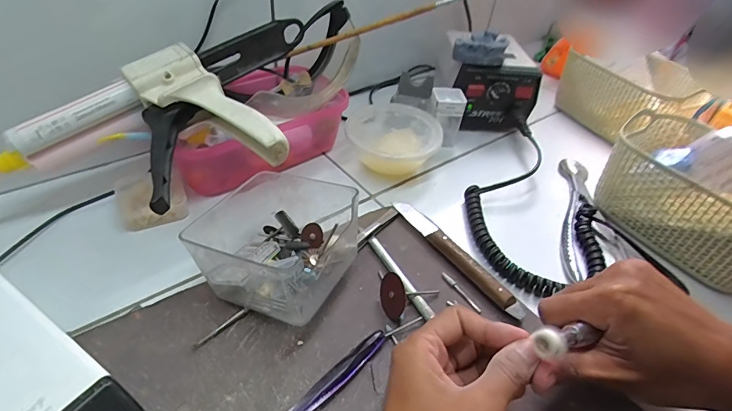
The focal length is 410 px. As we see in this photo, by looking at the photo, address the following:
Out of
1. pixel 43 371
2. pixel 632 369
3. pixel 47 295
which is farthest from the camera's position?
pixel 47 295

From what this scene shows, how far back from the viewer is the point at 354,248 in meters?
0.327

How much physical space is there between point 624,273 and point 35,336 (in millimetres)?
327

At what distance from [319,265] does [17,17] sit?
1.371ft

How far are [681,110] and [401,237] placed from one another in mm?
378

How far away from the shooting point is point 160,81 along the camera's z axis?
0.334 metres

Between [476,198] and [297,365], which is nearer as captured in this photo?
[297,365]

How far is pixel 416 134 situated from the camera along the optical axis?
0.455 m

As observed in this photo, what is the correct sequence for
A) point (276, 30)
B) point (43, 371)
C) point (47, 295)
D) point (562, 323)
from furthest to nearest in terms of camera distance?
1. point (276, 30)
2. point (47, 295)
3. point (562, 323)
4. point (43, 371)

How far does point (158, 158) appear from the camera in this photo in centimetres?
30.3

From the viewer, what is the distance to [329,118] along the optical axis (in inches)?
17.02

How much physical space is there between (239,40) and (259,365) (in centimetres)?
28.2

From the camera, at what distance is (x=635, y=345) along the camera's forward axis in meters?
0.233

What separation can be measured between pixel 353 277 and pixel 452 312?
0.338 feet

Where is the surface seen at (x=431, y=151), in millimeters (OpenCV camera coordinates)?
(67, -55, 416)

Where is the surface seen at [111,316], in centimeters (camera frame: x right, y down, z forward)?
(-18.2, 8.0, 29.2)

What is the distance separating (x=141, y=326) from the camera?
0.287m

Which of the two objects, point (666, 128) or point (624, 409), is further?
point (666, 128)

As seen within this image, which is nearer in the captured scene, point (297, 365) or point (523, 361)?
point (523, 361)

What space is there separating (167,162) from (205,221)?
0.183 feet

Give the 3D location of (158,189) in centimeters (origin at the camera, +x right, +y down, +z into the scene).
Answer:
(-14.6, -1.1, 28.6)

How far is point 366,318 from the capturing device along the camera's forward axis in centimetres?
30.8

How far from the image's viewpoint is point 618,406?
265 mm
